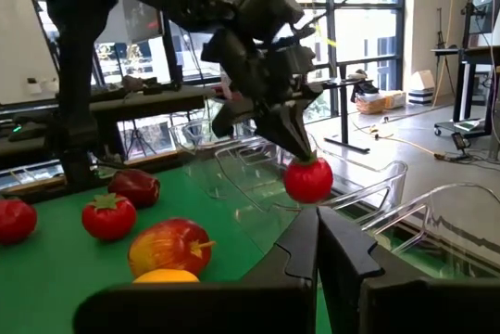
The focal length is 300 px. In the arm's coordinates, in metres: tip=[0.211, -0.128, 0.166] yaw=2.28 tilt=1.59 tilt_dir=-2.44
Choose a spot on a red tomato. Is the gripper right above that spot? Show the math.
Red tomato: pixel (309, 179)
Going straight down, the gripper lands: below the image
Error right in the image ~ 0.007 m
Error up in the image ~ 0.277 m
Image right, in the arm's axes = (cos(yaw), sin(yaw)) = (cos(2.28), sin(2.28)) = (-0.651, 0.759)
Image up, in the arm's axes = (-sin(yaw), cos(yaw)) = (-0.759, -0.651)
Move = error right * image right + error up * image up = 0.007 * (-0.651, 0.759) + 0.277 * (-0.759, -0.651) = (-0.215, -0.175) m
New position = tip + move = (0.211, -0.128) + (-0.215, -0.175) = (-0.004, -0.303) m
Distance to move = sqrt((-0.215)**2 + (-0.175)**2) = 0.277 m
Lined up (within 0.02 m)? 0.277 >= 0.02, so no
